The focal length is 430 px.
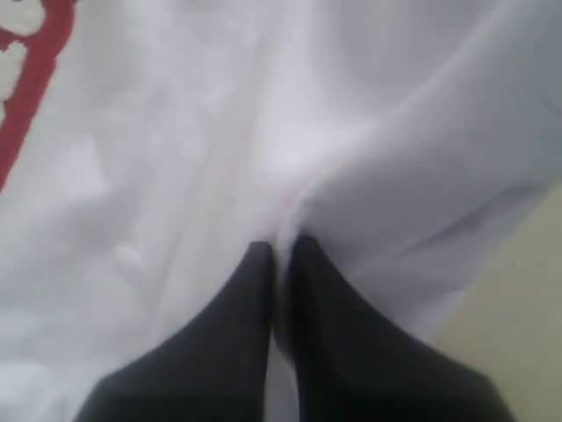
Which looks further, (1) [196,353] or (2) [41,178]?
(2) [41,178]

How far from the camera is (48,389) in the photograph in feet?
0.67

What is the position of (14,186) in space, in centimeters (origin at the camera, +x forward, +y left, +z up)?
(20.4, 12.4, 0.2)

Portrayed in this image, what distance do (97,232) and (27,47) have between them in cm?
9.4

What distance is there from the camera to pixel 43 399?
0.674ft

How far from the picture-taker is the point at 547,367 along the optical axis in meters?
0.18

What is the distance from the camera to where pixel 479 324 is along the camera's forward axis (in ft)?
0.60

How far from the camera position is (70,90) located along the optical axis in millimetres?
203

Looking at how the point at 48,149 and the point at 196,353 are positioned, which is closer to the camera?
the point at 196,353

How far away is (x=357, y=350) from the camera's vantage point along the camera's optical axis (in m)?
0.07

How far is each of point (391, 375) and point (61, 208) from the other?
0.578 feet

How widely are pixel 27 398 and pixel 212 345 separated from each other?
18.4 cm

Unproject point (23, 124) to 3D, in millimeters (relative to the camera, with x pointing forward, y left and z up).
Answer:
(206, 121, 32)

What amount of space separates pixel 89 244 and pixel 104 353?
0.167 ft

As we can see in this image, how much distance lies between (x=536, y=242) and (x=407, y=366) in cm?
14.3

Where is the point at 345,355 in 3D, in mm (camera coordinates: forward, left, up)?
(70, -11, -27)

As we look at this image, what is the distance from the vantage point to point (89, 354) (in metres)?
0.20

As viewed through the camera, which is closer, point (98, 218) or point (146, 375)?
point (146, 375)

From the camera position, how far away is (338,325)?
3.15 inches

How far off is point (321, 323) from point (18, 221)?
6.84 inches

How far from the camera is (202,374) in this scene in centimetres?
6.5
